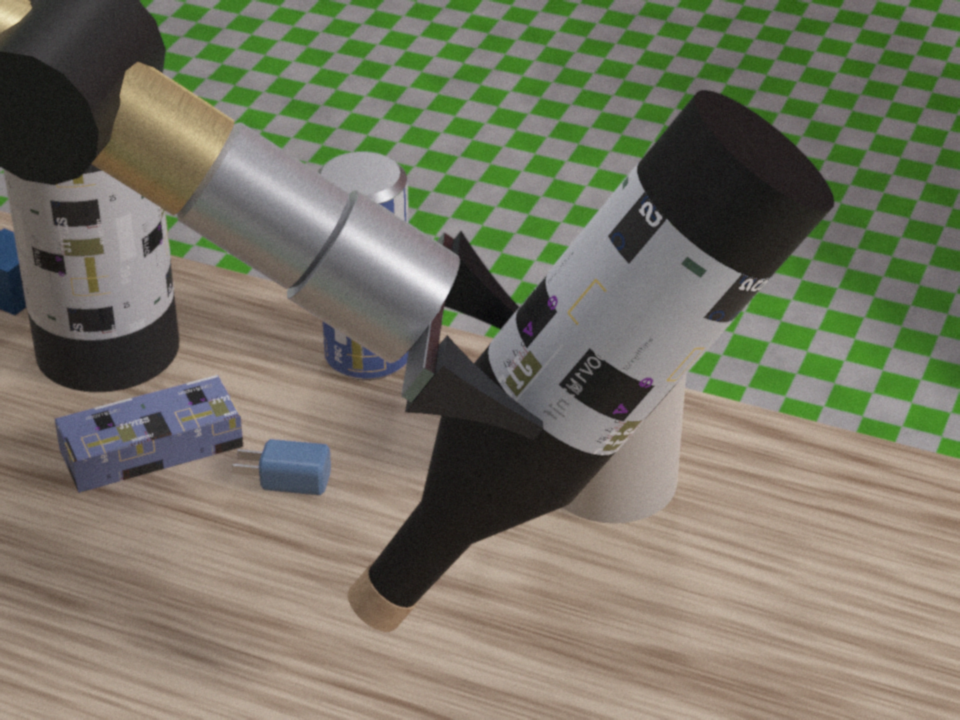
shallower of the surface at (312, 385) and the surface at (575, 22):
the surface at (312, 385)
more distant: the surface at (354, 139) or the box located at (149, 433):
the surface at (354, 139)
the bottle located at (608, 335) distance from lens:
35 inches
